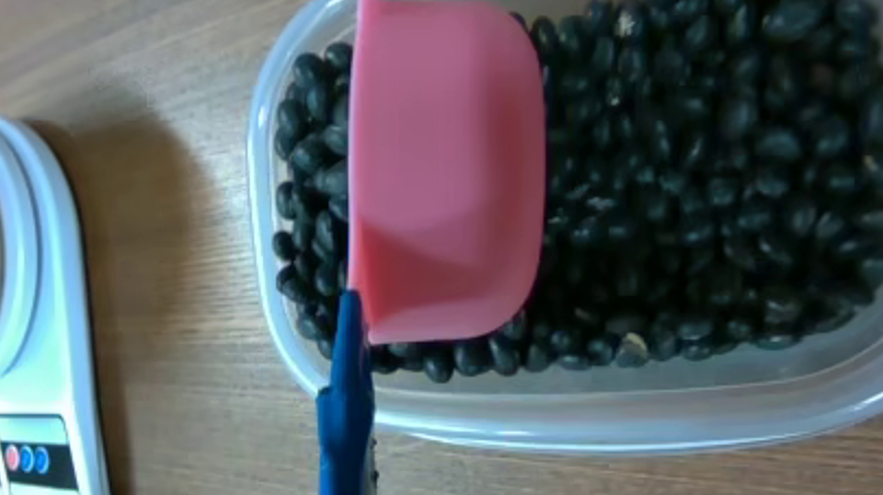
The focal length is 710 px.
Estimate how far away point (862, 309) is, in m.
0.151
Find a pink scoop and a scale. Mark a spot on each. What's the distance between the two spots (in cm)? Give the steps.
Pink scoop: at (448, 86), depth ~ 13.0 cm
Scale: at (9, 417), depth ~ 36.8 cm
Difference in the image plane ~ 22.0 cm
Depth difference = 36.8 - 13.0 = 23.8 cm
Distance = sqrt(difference in the image plane**2 + depth difference**2) = sqrt(22.0**2 + 23.8**2) = 32.4 cm
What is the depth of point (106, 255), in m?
0.353
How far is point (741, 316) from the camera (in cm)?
16.7
